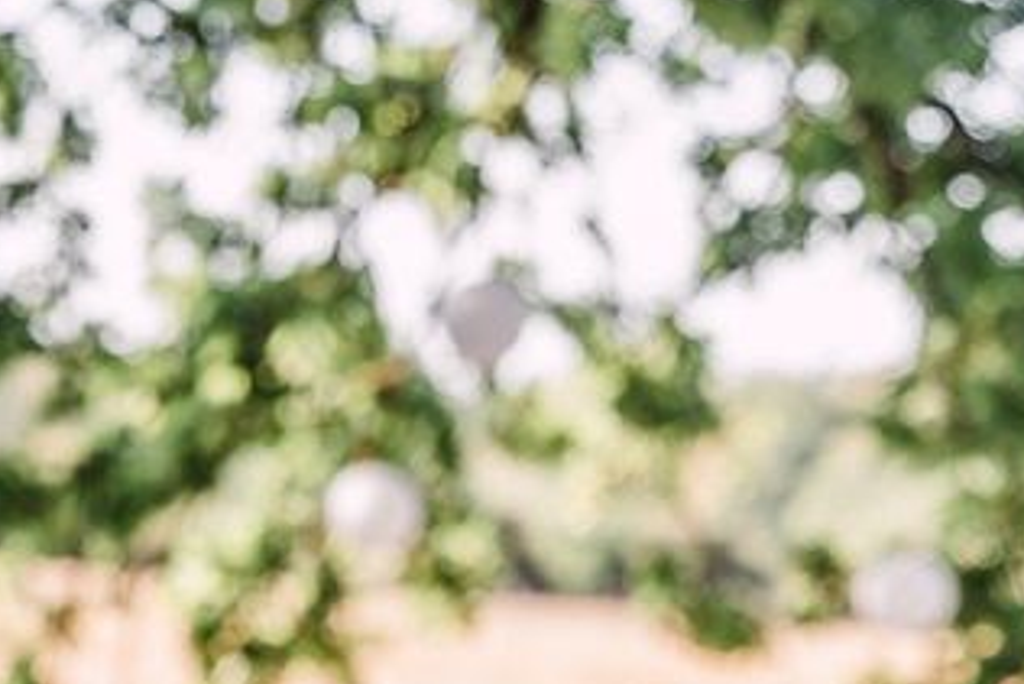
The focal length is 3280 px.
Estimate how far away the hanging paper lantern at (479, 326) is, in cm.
632.4
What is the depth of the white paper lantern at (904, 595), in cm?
717.2
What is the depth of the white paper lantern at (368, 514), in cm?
654.3
